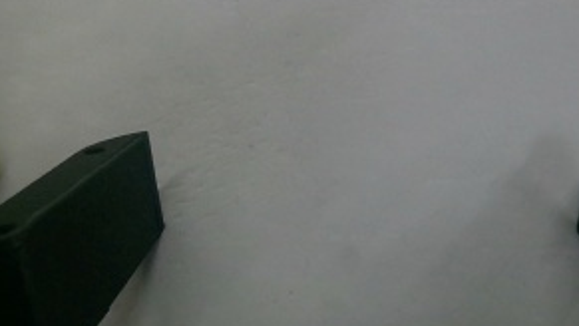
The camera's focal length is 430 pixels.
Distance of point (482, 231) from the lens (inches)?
The depth is 3.6 in.
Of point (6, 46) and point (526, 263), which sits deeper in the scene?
Looks like point (6, 46).
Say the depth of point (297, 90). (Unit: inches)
It's roughly 4.3 in from the lens.
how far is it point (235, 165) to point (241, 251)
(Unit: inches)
About 0.8 in, straight-line.
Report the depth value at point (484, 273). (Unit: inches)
Depth: 3.4 in.
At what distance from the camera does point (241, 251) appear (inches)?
Somewhere near 3.7 in.
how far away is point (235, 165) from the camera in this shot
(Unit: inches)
Somewhere near 4.0 in.
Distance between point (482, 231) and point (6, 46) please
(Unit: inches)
5.1 in or so.
